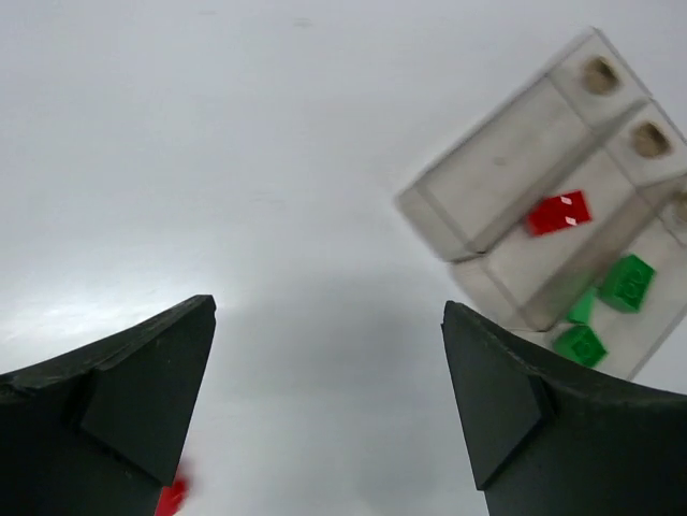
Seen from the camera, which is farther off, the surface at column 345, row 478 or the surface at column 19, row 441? the surface at column 345, row 478
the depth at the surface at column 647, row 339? 41.8 cm
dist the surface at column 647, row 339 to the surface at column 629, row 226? 11.4 cm
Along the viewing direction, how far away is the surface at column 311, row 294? 35.3 cm
